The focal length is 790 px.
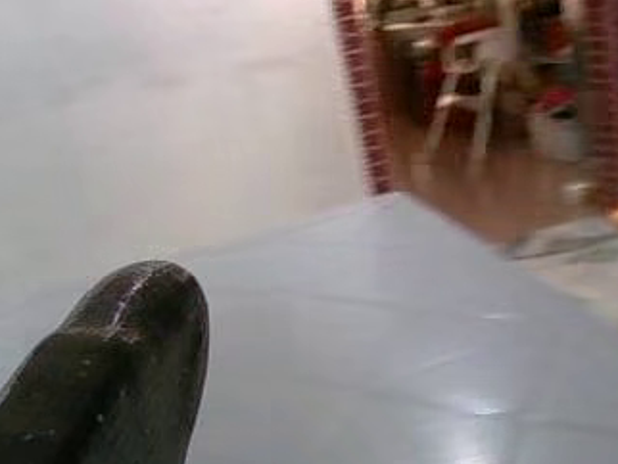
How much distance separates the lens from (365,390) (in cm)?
47.8

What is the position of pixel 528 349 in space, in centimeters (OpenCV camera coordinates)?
(13.7, 7.4, 47.3)

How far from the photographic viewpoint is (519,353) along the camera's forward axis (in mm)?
474

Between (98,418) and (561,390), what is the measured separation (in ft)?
1.289

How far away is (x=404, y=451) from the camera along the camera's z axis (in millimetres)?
406

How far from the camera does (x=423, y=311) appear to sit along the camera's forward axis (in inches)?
22.40

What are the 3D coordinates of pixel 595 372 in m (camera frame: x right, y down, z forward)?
(0.164, 0.081, 0.429)

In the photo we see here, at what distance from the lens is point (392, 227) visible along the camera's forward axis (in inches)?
31.82

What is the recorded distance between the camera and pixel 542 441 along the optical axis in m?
0.382

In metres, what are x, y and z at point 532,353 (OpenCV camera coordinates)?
(0.138, 0.076, 0.469)

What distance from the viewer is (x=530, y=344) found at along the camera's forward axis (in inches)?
18.92

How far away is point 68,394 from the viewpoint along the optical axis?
0.233ft

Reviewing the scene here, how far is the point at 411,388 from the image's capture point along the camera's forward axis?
46.7cm
